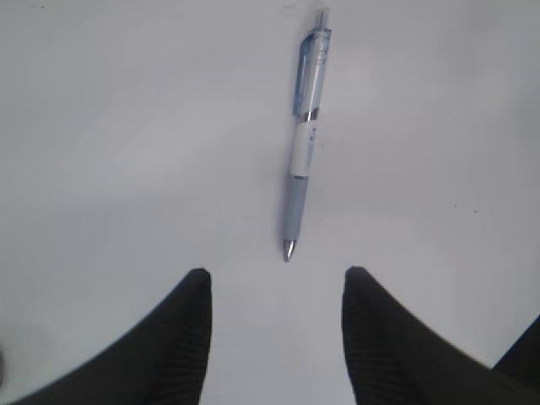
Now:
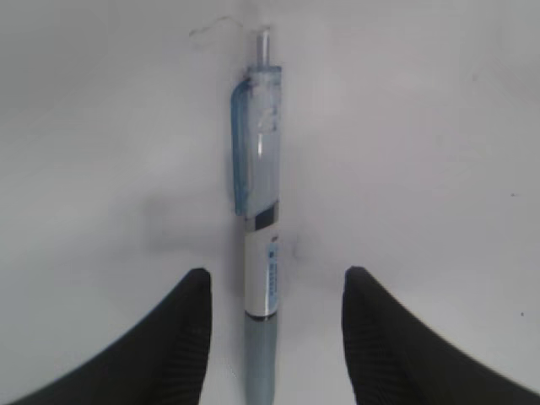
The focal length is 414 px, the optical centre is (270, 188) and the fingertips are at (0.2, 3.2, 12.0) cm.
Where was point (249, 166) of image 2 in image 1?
[306, 83]
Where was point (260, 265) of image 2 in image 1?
[303, 143]
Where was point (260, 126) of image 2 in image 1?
[316, 60]
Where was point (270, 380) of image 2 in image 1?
[298, 219]
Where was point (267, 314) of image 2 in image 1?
[303, 175]
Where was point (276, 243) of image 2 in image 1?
[314, 132]
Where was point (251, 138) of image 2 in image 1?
[310, 66]
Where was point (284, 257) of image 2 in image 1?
[317, 145]
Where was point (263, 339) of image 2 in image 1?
[298, 191]
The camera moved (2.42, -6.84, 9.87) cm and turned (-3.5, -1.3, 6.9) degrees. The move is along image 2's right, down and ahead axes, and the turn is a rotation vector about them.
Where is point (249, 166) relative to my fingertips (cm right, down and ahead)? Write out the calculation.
In image 1: (306, 83)
Lens distortion: small
Without the rotation = (306, 83) rotated by (3.5, 1.3, -6.9) degrees = (302, 51)
Parallax in y = 51 - 166 = -115 px
Pixels from centre = 51 - 188 = -137 px
Depth = (focal length * move down - pixels from centre * move ahead) / parallax = (414 * (-6.84) - (-137) * 9.87) / (-115) = (-2831.76 - (-1352.19)) / (-115) = -1479.57 / (-115) = 12.9 cm
Right of the camera = (x - centre x) * depth / focal length = (249 - 270) * 12.9 / 414 = -0.7 cm
Down from the camera = (y - centre y) * depth / focal length = (166 - 188) * 12.9 / 414 = -0.7 cm
Offset = (right, down, depth) - fingertips = (-0.7, -0.7, 12.9) - (0.2, 3.2, 12.0) = (-0.9, -3.9, 0.9) cm
Between the fingers? no
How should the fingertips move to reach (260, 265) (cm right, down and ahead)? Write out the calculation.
In image 1: (303, 143)
Lens distortion: small
Without the rotation = (303, 143) rotated by (3.5, 1.3, -6.9) degrees = (306, 113)
Parallax in y = 113 - 265 = -152 px
Pixels from centre = 113 - 188 = -75 px
Depth = (focal length * move down - pixels from centre * move ahead) / parallax = (414 * (-6.84) - (-75) * 9.87) / (-152) = (-2831.76 - (-740.25)) / (-152) = -2091.51 / (-152) = 13.8 cm
Right of the camera = (x - centre x) * depth / focal length = (260 - 270) * 13.8 / 414 = -0.3 cm
Down from the camera = (y - centre y) * depth / focal length = (265 - 188) * 13.8 / 414 = 2.6 cm
Offset = (right, down, depth) - fingertips = (-0.3, 2.6, 13.8) - (0.2, 3.2, 12.0) = (-0.5, -0.6, 1.8) cm
Between the fingers? no
